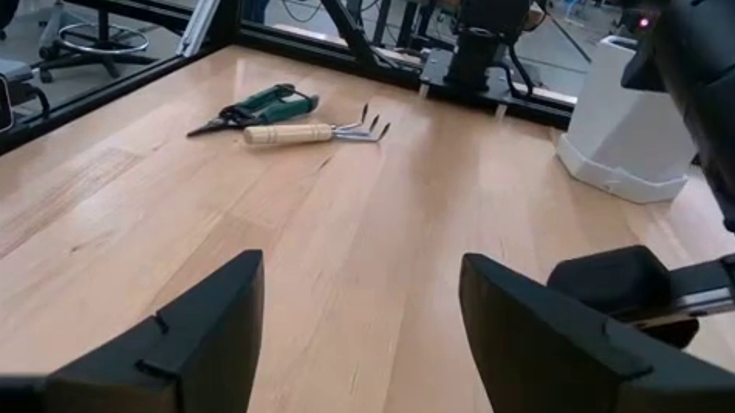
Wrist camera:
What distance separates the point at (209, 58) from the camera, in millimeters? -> 654 mm
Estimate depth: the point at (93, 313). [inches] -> 10 in
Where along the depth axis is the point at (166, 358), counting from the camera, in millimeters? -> 61 mm
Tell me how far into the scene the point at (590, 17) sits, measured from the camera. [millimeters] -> 4430 mm
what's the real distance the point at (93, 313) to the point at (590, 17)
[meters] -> 4.94 m
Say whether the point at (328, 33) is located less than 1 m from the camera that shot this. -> Yes
